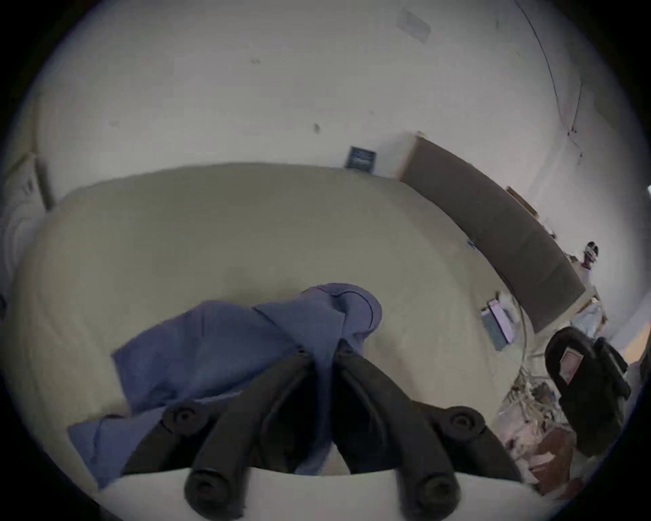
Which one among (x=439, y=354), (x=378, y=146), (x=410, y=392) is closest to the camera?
(x=410, y=392)

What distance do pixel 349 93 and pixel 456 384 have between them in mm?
1119

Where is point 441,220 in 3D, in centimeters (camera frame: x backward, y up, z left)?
(-72.3, 17.6, -49.9)

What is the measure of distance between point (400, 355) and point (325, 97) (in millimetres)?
985

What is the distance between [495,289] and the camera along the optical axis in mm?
507

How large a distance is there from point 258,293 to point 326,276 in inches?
5.36

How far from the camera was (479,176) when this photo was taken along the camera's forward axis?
0.61 m

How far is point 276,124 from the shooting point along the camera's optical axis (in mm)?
691

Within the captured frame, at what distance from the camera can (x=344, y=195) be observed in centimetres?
66.1

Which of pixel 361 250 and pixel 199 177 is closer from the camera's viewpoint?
pixel 361 250

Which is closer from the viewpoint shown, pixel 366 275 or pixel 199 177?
pixel 366 275

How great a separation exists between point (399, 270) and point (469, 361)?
0.934 ft

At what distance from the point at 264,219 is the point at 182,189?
0.33m

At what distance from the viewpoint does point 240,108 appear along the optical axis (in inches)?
22.64

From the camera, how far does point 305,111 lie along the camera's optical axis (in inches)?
27.04

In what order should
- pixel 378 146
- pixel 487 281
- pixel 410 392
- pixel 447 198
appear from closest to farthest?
pixel 410 392, pixel 487 281, pixel 447 198, pixel 378 146

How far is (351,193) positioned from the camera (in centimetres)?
68.9

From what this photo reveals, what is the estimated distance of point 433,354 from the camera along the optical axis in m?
0.32

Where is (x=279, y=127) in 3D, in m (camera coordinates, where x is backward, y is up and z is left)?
(-0.705, 0.596, 0.205)

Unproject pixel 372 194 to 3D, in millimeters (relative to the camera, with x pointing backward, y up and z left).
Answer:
(-741, 275, -191)

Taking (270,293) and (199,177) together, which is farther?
(199,177)

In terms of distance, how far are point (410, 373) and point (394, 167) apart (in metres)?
1.17

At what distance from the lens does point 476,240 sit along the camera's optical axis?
2.132 ft
